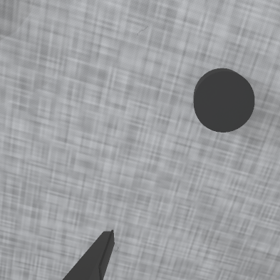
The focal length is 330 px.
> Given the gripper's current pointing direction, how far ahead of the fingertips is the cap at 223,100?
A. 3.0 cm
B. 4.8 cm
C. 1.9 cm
C.
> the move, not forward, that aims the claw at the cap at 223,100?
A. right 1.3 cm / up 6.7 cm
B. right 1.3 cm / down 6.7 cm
A.
